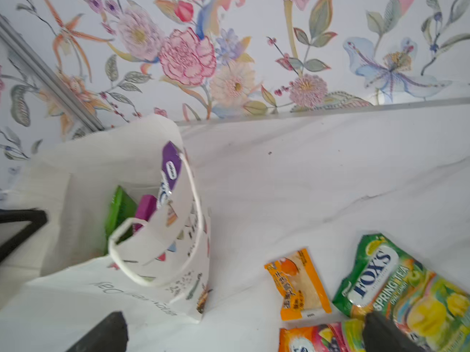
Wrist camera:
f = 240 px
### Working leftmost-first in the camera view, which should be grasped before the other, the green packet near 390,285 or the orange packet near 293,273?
the orange packet

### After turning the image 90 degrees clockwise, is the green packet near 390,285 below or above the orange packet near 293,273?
below

